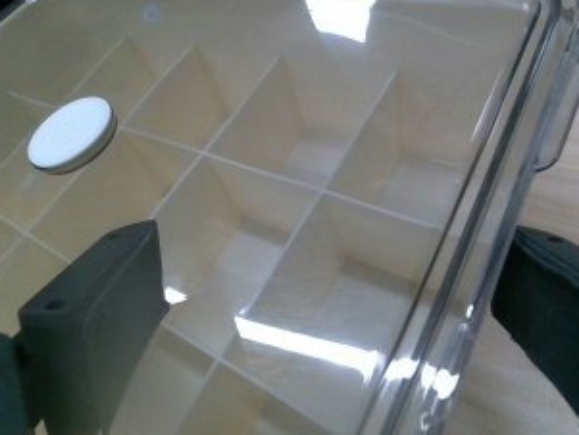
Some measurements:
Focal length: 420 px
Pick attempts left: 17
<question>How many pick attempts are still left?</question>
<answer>There are 17 pick attempts left.</answer>
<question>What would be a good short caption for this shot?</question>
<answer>Gripper above a compartment box</answer>
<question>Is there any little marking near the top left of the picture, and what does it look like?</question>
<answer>Yes, there is a small blue ring-like mark there.</answer>
<question>Please determine how far apart the spot at pixel (176, 97) and the disc at (70, 135) are.</question>
<answer>0.08 m</answer>
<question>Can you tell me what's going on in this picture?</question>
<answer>Two black gripper fingers are held over a clear-lidded box divided into compartments, with a round white object resting on the lid.</answer>
